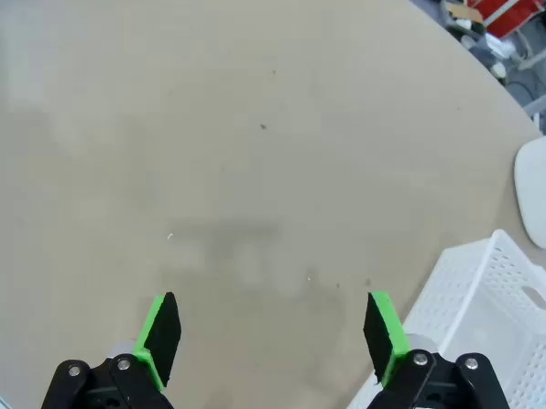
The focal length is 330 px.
**Question:** Tell which is farther away: the point at [530, 23] or the point at [316, 160].
**Answer:** point at [530, 23]

**Question:** What's the z-distance of the point at [255, 147] from the camera (centimeters)?
**Answer:** 26.2

**Question:** In this image, which is closer: the point at [57, 221] or the point at [351, 108]?
**Answer:** point at [57, 221]

